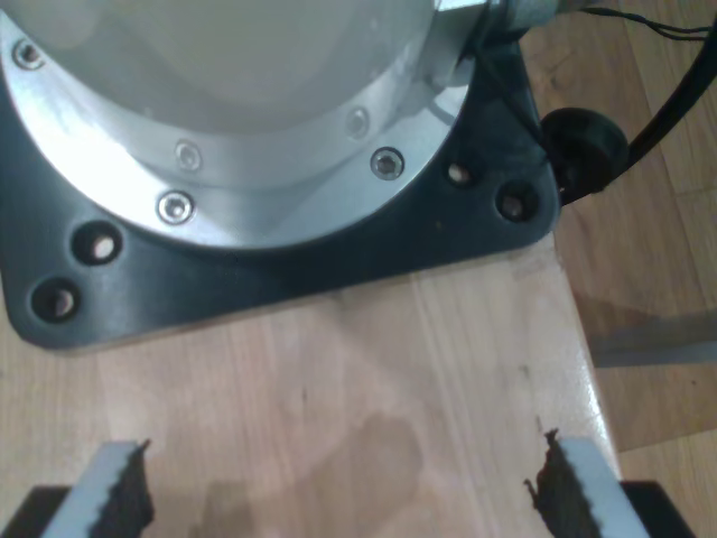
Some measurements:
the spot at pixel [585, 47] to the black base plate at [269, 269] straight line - 42 inches
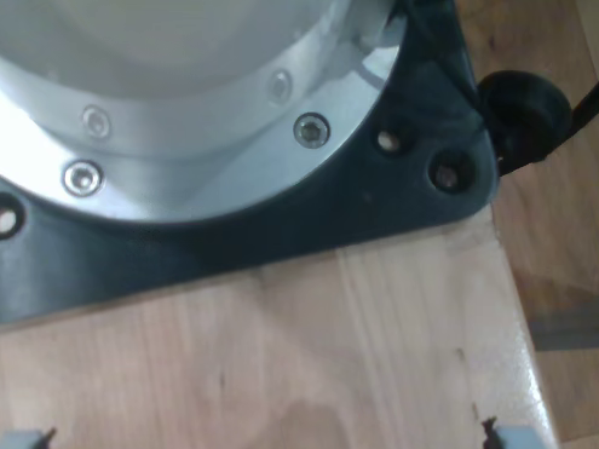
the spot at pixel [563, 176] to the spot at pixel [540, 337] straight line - 9 inches
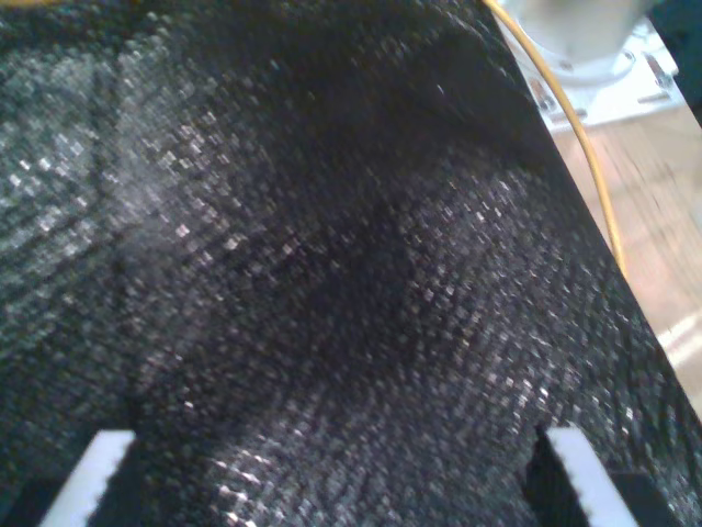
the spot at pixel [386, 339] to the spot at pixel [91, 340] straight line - 6 inches
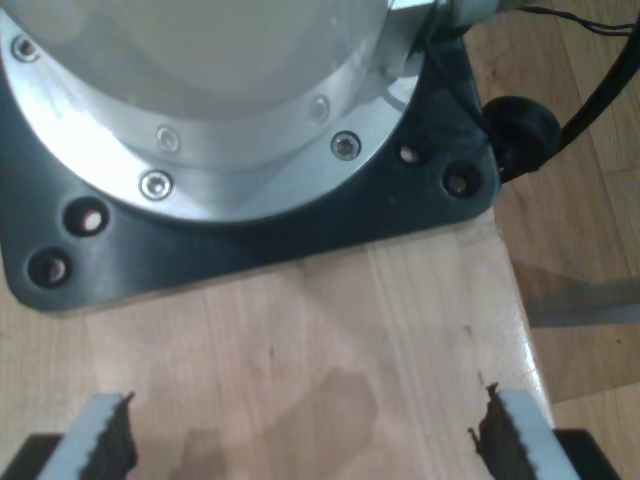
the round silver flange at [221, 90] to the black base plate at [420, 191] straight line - 4 inches
